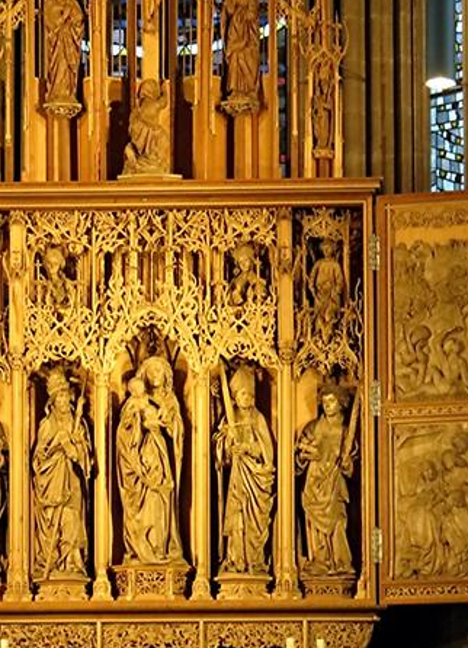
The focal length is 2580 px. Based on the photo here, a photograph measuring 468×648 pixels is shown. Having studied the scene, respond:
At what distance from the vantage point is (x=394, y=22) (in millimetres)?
20313

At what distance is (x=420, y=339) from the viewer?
17.9 metres

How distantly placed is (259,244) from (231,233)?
0.22 metres

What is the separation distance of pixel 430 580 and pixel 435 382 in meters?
1.37

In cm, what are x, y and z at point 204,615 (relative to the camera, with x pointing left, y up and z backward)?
(20, -197, -1746)

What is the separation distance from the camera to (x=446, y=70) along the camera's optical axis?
18516 mm

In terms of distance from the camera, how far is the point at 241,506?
1772 cm

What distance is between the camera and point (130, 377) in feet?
58.9

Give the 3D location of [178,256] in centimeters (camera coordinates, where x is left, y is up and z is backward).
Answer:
(39, 47, -1801)

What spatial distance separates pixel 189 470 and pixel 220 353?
2.73ft

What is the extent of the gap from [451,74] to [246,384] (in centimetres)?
282

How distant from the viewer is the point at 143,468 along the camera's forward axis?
17681mm

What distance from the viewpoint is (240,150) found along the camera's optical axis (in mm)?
18348

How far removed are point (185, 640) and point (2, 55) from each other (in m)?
4.47

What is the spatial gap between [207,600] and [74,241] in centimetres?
269

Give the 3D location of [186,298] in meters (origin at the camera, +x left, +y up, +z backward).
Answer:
(0.33, 0.18, -17.95)

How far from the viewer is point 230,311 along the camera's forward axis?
17.9 metres

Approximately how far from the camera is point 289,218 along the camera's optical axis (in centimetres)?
1796
